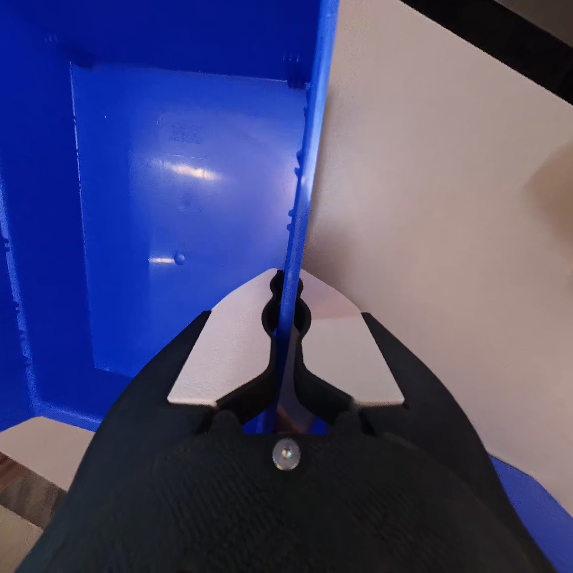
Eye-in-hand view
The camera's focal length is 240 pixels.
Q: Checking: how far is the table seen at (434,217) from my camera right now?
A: 0.169m.
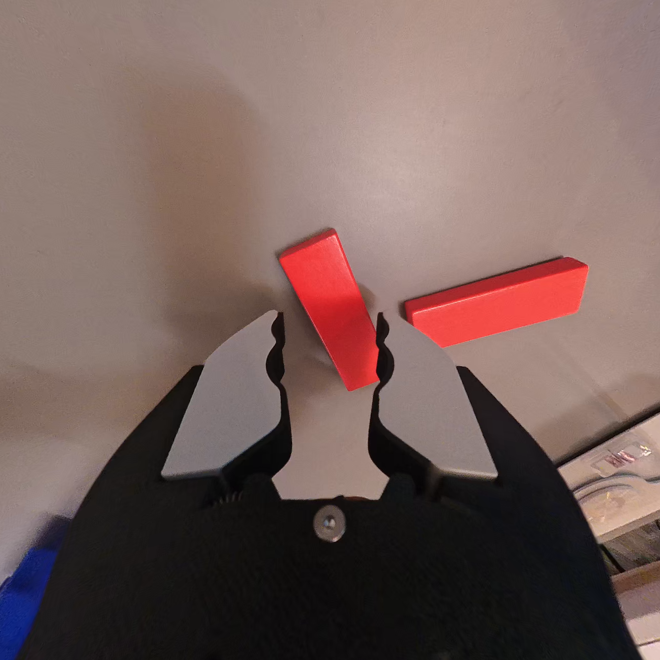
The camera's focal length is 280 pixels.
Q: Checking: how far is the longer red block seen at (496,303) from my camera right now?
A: 0.148m.
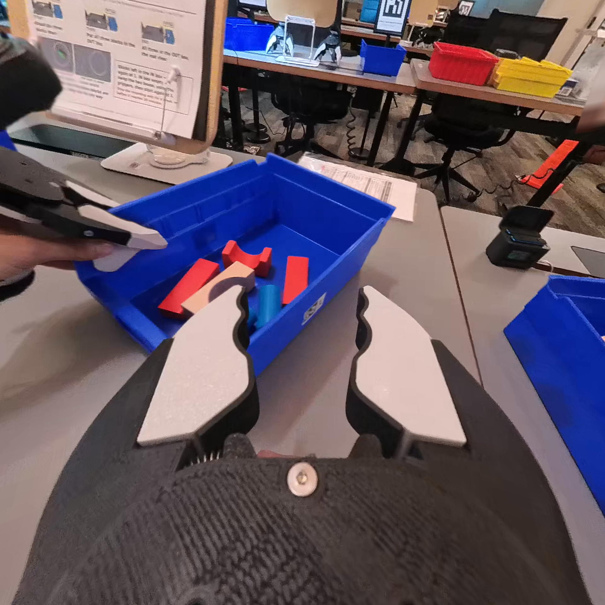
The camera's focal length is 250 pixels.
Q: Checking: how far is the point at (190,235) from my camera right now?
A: 0.334m.
